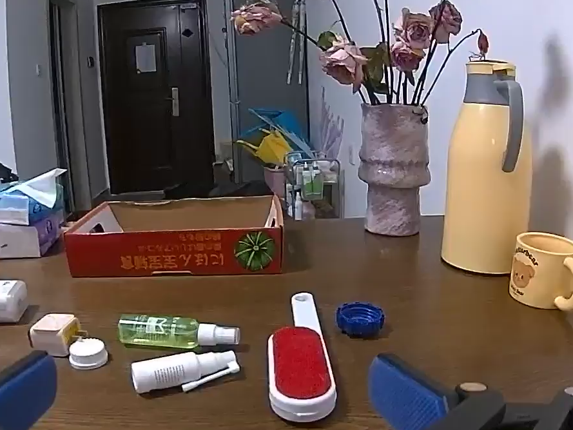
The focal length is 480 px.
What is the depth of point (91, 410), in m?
0.398
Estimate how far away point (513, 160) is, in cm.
55.2
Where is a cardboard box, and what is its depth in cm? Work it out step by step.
Pixel: (229, 235)
Edge pixels: (64, 242), (283, 234)
Apparent size = √((283 − 64)² + (242 − 234)²) = 219 px
Physical size ≈ 32.4 cm
Distance = focal length × physical size / apparent size = 480 × 32.4 / 219 = 71.0 cm
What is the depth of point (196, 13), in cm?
465.0
